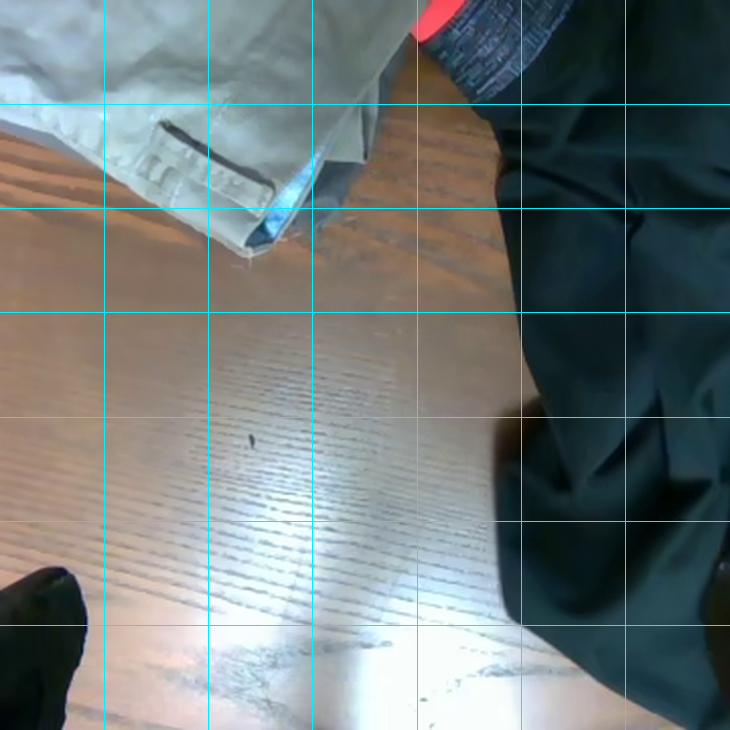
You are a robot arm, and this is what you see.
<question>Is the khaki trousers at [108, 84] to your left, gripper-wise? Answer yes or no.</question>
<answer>yes</answer>
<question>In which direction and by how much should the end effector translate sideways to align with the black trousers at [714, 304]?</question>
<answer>right: 148 mm</answer>
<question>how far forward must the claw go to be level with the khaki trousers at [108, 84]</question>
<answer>181 mm</answer>
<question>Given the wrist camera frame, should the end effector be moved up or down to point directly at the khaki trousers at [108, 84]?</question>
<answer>up</answer>
